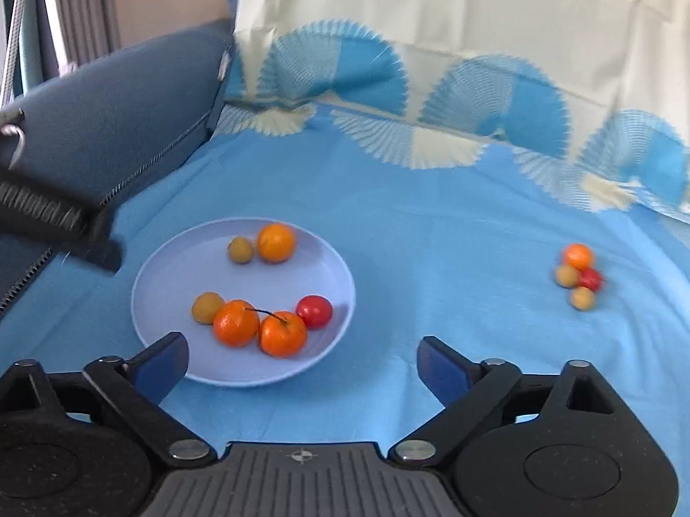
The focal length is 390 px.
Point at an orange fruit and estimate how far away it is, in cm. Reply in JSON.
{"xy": [277, 239], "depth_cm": 36.3}
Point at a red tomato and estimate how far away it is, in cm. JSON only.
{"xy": [314, 311], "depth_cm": 31.0}
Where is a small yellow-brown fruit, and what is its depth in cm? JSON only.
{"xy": [209, 303], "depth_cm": 31.2}
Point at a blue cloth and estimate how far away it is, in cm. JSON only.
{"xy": [451, 255], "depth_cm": 39.7}
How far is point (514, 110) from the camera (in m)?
0.536
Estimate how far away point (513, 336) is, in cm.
31.2
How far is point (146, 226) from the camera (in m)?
0.407
